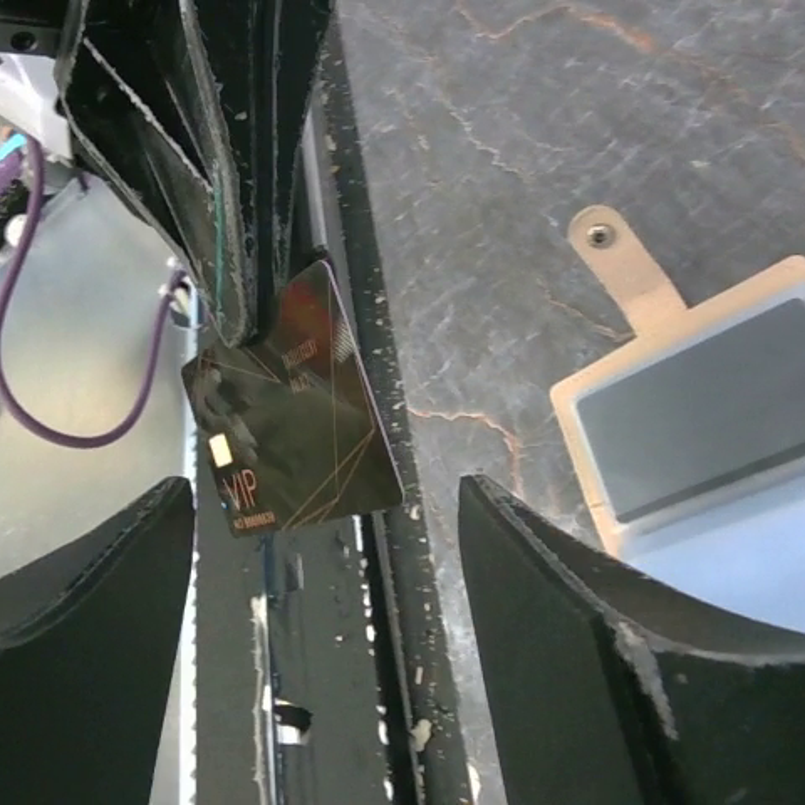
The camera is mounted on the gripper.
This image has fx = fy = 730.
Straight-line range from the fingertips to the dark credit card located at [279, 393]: 1.3 inches.
